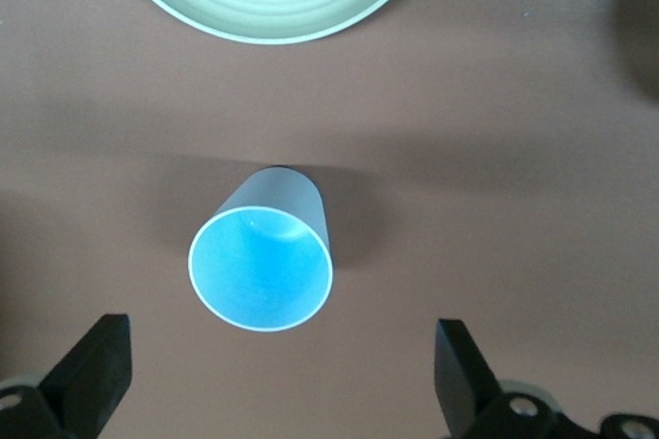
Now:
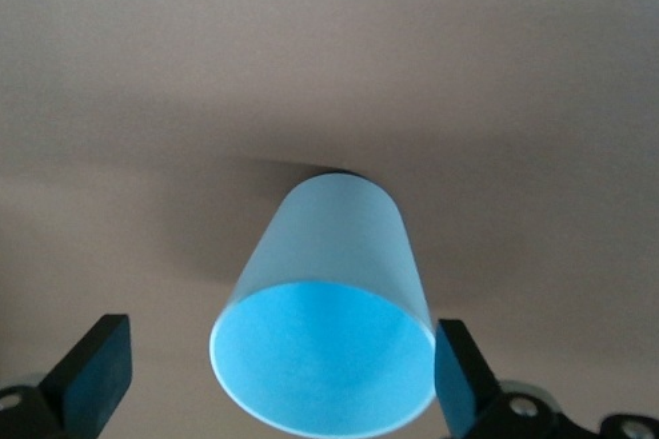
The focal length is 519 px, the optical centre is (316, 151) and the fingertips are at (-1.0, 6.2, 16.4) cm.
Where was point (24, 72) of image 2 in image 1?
[65, 102]
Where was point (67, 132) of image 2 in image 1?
[91, 143]
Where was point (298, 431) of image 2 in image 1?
[252, 327]
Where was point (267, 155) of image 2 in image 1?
[228, 156]
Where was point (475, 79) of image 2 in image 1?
[360, 101]
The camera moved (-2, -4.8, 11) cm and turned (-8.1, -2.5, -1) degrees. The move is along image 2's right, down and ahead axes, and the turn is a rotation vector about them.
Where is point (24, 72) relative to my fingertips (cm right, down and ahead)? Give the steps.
Same point in image 1: (65, 102)
Lens distortion: small
Without the rotation = (65, 102) rotated by (8.1, 2.5, 1) degrees = (88, 24)
Parallax in x = 88 − 24 = 64 px
Pixels from centre = 88 − 316 = -228 px
Depth = (focal length × move right − pixels from centre × move ahead) / parallax = (519 × (-2) − (-228) × 11) / 64 = (-1038 − (-2508)) / 64 = 1470 / 64 = 23.0 cm
Right of the camera ≈ -13.1 cm
Down from the camera ≈ -3.5 cm
Offset = (right, down, depth) − fingertips = (-13.1, -3.5, 23.0) − (-1.0, 6.2, 16.4) = (-12.1, -9.7, 6.6) cm
Between the fingers? no
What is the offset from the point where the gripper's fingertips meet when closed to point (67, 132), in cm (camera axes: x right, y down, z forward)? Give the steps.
Same point in image 1: (91, 143)
Lens distortion: small
Without the rotation = (91, 143) rotated by (8.1, 2.5, 1) degrees = (116, 66)
Parallax in y = 66 − 132 = -66 px
Pixels from centre = 66 − 151 = -85 px
Depth = (focal length × move down − pixels from centre × move ahead) / parallax = (519 × (-4.8) − (-85) × 11) / (-66) = (-2491.2 − (-935)) / (-66) = -1556.2 / (-66) = 23.6 cm
Right of the camera = (x − centre x) × depth / focal length = (67 − 316) × 23.6 / 519 = -11.3 cm
Down from the camera = (y − centre y) × depth / focal length = (132 − 151) × 23.6 / 519 = -0.9 cm
Offset = (right, down, depth) − fingertips = (-11.3, -0.9, 23.6) − (-1.0, 6.2, 16.4) = (-10.3, -7.1, 7.2) cm
Between the fingers? no
